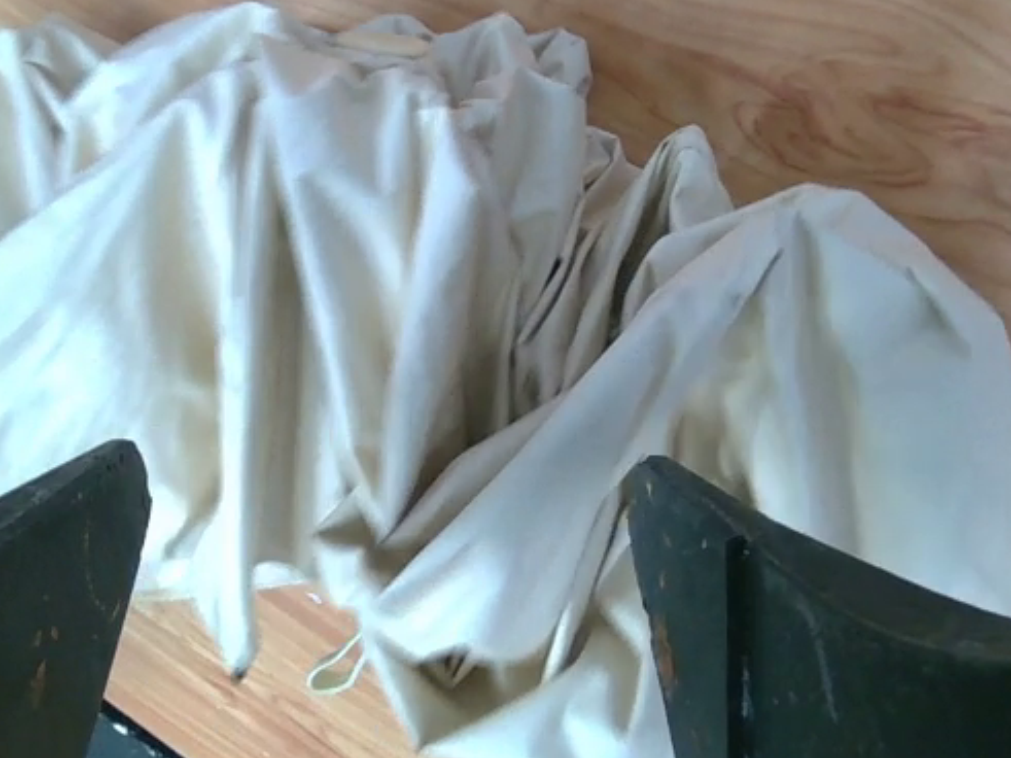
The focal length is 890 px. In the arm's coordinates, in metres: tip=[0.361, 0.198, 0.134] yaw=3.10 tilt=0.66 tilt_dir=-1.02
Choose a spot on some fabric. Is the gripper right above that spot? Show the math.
Fabric: at (379, 281)
Where the gripper would land: (428, 422)
Offset right in the image ≈ -0.013 m
Offset up in the image ≈ 0.024 m
Image right, in the arm's axes = (cos(yaw), sin(yaw)) = (cos(3.10), sin(3.10)) = (-0.999, 0.042)
Image up, in the arm's axes = (-sin(yaw), cos(yaw)) = (-0.042, -0.999)
Move = offset right × image right + offset up × image up = -0.013 × (-0.999, 0.042) + 0.024 × (-0.042, -0.999) = (0.012, -0.025) m
Goal = tip + move = (0.361, 0.198) + (0.012, -0.025) = (0.373, 0.173) m
Length of the move = √(0.012² + (-0.025)²) = 0.028 m
Lined up (within 0.02 m)? 0.028 ≥ 0.02, so no
